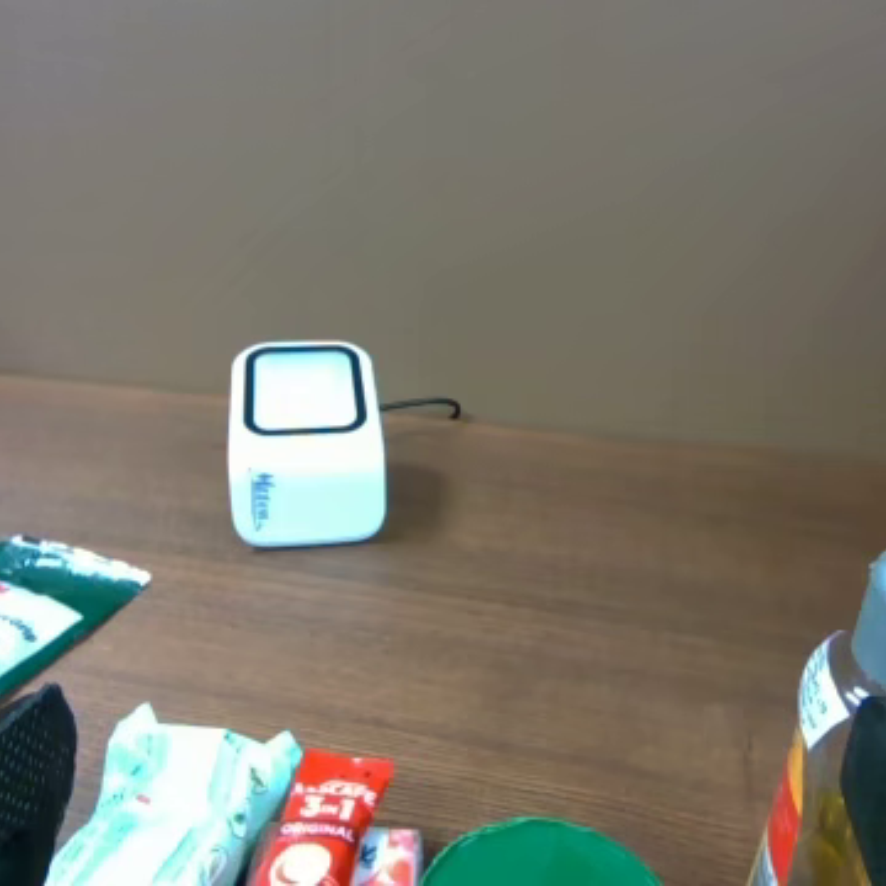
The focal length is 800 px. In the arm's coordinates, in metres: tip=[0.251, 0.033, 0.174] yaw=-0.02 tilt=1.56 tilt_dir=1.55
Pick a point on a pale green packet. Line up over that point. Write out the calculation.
Pale green packet: at (198, 783)
Where the gripper would land: below the image
Gap right in the image ≈ -0.081 m
Gap up in the image ≈ 0.122 m
Image right, in the arm's axes = (cos(yaw), sin(yaw)) = (cos(-0.02), sin(-0.02)) = (1.000, -0.020)
Image up, in the arm's axes = (-sin(yaw), cos(yaw)) = (0.020, 1.000)
Move = gap right · image right + gap up · image up = -0.081 · (1.000, -0.020) + 0.122 · (0.020, 1.000) = (-0.079, 0.124) m
Goal = tip + move = (0.251, 0.033) + (-0.079, 0.124) = (0.172, 0.157) m
Distance to move = √((-0.079)² + 0.124²) = 0.147 m
Lined up to begin with (within 0.02 m)? 0.147 ≥ 0.02, so no
